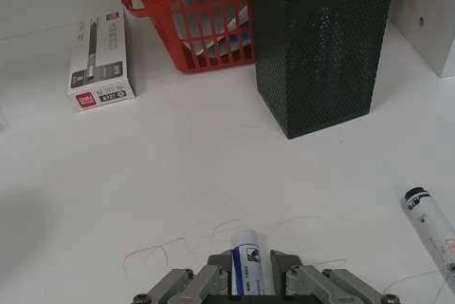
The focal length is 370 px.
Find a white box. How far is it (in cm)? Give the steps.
Location: (100, 75)
Opposite edges: (71, 61), (130, 56)
Size in the image = sqrt((130 - 71)**2 + (61 - 56)**2) = 59 px
True size ~ 6.0 cm
Depth = focal length * true size / size in the image = 370 * 6.0 / 59 = 37.6 cm
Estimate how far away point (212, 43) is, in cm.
33.5
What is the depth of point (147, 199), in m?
0.273
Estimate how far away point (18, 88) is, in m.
0.390
